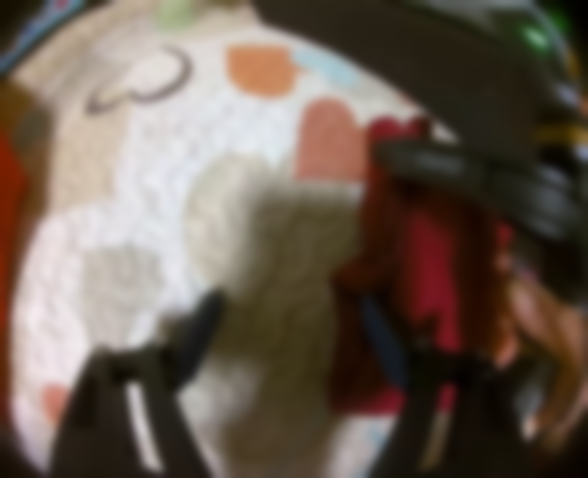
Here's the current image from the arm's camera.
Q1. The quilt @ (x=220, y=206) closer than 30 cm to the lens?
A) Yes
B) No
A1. A

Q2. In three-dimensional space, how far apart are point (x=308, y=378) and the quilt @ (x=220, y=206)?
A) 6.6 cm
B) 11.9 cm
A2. B

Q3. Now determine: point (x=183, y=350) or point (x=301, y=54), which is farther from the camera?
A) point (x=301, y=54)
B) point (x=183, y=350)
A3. A

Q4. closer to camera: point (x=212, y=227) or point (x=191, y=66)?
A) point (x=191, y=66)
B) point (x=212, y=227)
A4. B

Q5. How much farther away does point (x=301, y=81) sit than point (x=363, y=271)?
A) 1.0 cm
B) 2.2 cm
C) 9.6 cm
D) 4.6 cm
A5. D

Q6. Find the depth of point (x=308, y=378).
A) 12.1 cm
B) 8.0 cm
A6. A

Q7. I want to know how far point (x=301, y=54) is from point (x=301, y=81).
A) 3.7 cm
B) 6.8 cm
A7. B

